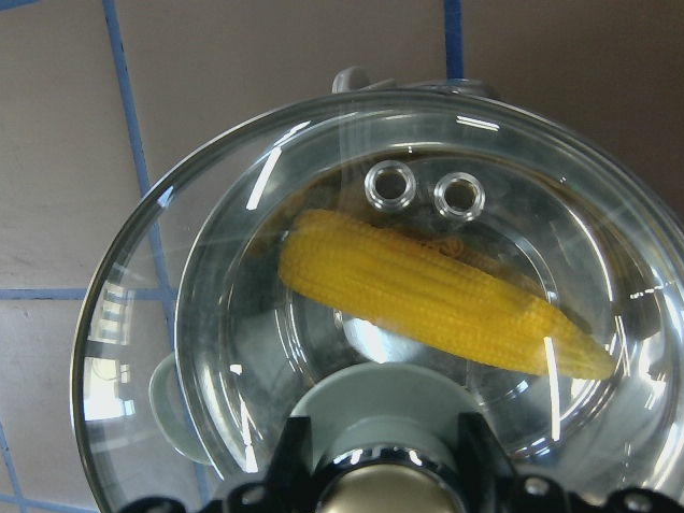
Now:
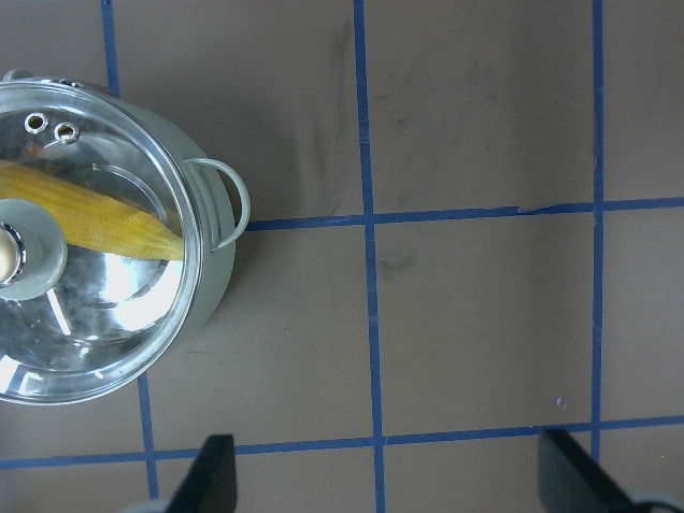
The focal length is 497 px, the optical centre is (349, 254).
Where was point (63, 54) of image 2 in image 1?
[378, 23]
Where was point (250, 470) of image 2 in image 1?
out of view
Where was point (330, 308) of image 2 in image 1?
out of view
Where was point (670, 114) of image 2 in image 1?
out of view
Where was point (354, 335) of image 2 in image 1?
out of view
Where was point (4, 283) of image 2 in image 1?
out of view
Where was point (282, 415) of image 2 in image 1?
out of view
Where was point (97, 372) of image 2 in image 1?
out of view
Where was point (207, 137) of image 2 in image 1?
[609, 146]
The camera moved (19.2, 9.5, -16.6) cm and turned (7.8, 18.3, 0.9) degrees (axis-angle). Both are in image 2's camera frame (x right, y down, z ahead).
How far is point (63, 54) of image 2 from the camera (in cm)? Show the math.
Match in image 1: (378, 23)
Lens distortion: small
Corrected for the turn = (378, 23) rotated by (-7.8, -18.3, -0.9) degrees = (216, 96)
Shift in x = 216 − 63 = 153 px
Pixels from centre = 216 − 349 = -133 px
Depth = (focal length × move right − pixels from centre × move ahead) ÷ shift = (497 × 19.2 − (-133) × (-16.6)) ÷ 153 = (9542.4 − 2207.8) ÷ 153 = 7334.6 ÷ 153 = 47.9 cm
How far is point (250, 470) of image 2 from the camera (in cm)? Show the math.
Match in image 1: out of view, so can't triangulate
Estimated depth ≈ 53.8 cm
